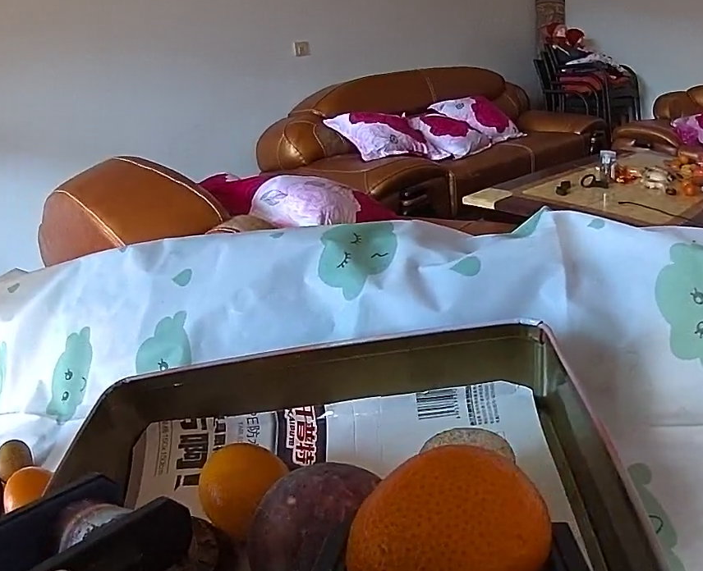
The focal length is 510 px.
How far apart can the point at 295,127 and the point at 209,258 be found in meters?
2.369

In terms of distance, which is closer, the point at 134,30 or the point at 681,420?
the point at 681,420

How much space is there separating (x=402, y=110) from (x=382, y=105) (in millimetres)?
132

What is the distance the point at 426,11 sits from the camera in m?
3.169

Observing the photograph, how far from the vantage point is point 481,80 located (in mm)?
3263

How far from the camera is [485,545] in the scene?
8.1cm

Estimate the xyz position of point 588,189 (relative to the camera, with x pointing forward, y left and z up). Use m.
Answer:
(1.569, -0.778, 0.358)

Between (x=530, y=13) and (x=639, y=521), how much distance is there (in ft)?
15.496

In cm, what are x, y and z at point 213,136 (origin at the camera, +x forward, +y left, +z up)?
(251.9, 73.3, 80.2)

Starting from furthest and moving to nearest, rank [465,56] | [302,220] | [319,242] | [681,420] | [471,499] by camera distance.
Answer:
[465,56]
[302,220]
[319,242]
[681,420]
[471,499]

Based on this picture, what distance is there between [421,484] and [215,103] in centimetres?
269.4

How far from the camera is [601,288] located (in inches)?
8.41

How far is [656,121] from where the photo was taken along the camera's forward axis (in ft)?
9.822

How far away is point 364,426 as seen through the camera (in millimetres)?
214

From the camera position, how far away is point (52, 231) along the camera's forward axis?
1474 mm

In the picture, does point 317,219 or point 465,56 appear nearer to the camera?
point 317,219

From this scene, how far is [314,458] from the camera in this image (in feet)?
0.678

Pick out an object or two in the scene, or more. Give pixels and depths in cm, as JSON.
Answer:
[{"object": "orange", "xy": [449, 551], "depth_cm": 8.2}]
